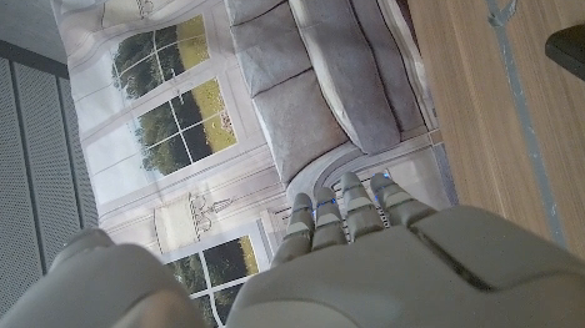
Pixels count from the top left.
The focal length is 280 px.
Prompt: How far into the scene is pixel [35, 25], counting from the camera?
A) 30.1 inches B) 47.2 inches
Response: B

Prompt: what is distance of pixel [93, 202] to the camera
A) 33.5 inches B) 55.6 inches
Response: B

Prompt: Next: depth of pixel [91, 76] minus depth of pixel [546, 65].
A) 33.4 inches B) 11.6 inches C) 56.7 inches D) 19.6 inches
Response: D

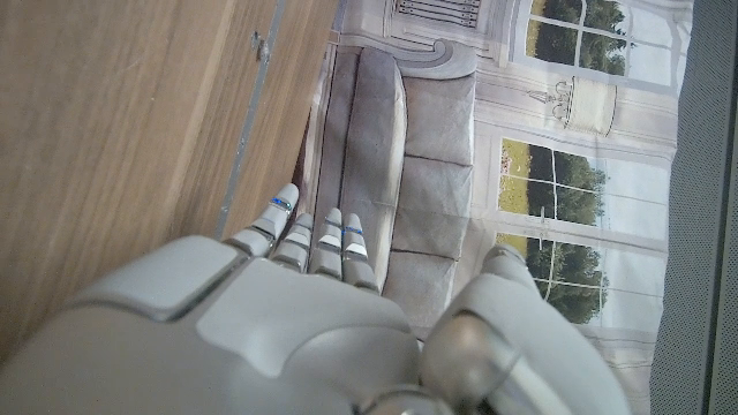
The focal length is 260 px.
Prompt: How far into the scene is pixel [107, 167], counting from the camera?
A) 10.3 inches B) 4.8 inches C) 2.2 inches D) 22.4 inches
Response: B

Prompt: what is distance of pixel [580, 266] to the camera
A) 36.0 inches B) 21.8 inches
Response: B

Prompt: Next: depth of pixel [426, 308] minus depth of pixel [306, 103].
A) 3.1 inches B) 1.5 inches C) 6.6 inches
Response: A

